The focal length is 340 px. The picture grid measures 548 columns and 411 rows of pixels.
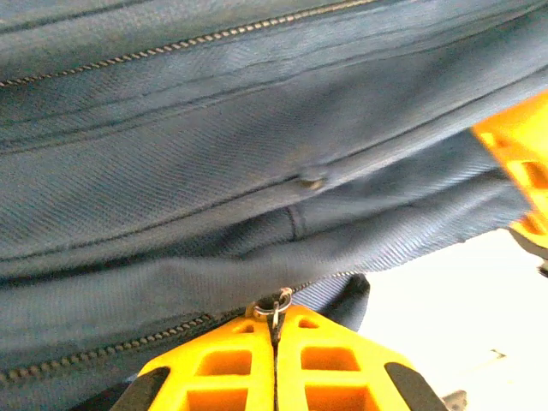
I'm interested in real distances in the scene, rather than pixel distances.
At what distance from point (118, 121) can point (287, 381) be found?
6.5cm

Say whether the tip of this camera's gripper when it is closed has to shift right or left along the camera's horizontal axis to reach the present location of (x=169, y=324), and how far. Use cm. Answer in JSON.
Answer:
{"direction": "left", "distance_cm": 2.7}

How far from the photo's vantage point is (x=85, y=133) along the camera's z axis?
7.5cm

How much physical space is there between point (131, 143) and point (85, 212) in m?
0.018

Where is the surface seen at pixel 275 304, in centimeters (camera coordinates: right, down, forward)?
(0.1, 2.6, 8.6)

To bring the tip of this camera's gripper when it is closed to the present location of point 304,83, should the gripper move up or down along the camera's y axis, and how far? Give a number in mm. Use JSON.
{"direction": "up", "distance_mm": 65}

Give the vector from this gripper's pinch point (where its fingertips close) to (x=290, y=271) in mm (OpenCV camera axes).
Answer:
(4, -17, -10)

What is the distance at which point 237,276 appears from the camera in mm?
82

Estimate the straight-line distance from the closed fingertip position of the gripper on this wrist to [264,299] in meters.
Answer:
0.012

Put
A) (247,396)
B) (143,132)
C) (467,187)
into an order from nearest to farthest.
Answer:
(247,396) < (143,132) < (467,187)

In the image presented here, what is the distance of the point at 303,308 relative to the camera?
0.288 ft

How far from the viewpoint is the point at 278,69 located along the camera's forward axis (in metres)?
0.084

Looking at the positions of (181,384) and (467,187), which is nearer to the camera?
(181,384)

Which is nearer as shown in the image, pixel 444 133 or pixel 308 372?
pixel 308 372

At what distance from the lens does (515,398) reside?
0.645 metres

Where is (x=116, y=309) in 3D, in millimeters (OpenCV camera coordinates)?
(-36, 25, 77)

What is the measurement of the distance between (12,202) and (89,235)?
17 mm

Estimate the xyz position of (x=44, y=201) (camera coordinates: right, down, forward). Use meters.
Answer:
(-0.049, 0.000, 0.071)

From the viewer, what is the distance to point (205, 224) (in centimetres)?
7.8

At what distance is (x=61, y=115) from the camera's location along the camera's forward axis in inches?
2.91

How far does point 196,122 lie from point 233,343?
51mm

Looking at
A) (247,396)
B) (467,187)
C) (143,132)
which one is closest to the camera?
(247,396)

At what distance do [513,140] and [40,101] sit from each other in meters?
0.122

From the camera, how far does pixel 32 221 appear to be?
0.071 metres

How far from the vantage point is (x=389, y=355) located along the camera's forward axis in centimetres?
6.6

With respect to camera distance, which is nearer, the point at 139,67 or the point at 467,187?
the point at 139,67
